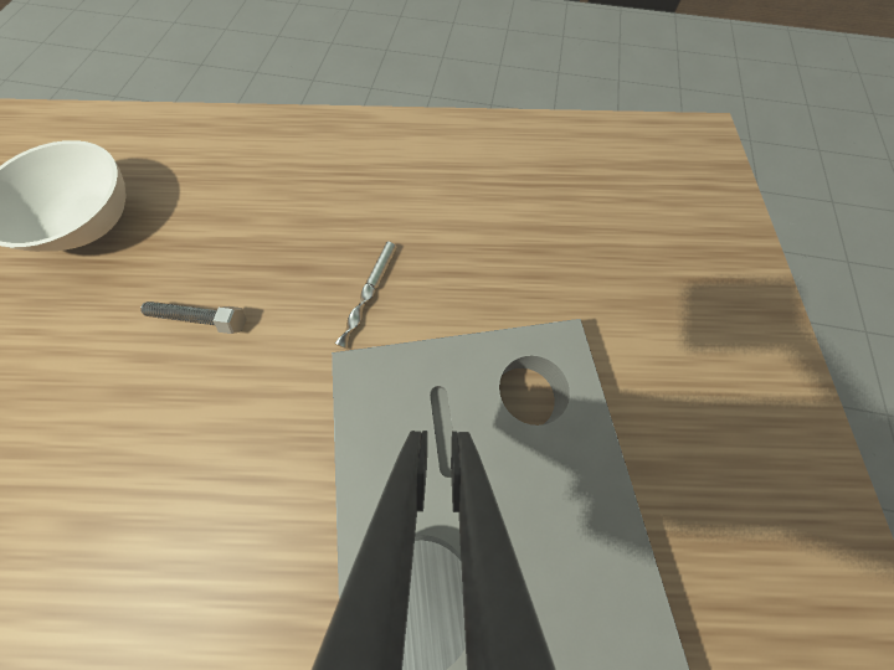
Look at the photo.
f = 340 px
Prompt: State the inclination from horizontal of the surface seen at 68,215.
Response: 0°

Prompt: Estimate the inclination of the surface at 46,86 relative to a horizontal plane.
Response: 0°

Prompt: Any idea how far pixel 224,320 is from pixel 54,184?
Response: 18.8 cm

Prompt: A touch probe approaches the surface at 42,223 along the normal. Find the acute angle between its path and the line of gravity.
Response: 29°

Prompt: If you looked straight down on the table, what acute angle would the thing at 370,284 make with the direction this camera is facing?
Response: 19°

